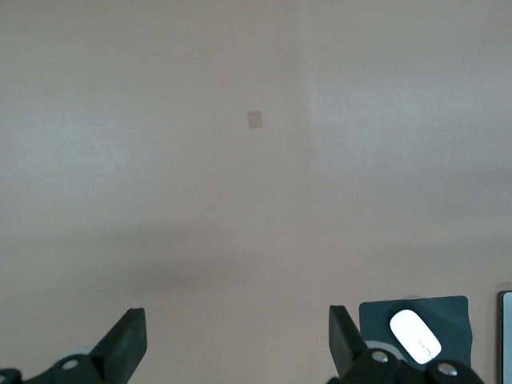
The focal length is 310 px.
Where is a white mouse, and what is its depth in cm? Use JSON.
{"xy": [413, 334], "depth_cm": 56.5}
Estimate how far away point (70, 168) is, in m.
0.571
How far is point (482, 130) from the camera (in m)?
0.554
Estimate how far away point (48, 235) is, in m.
0.583
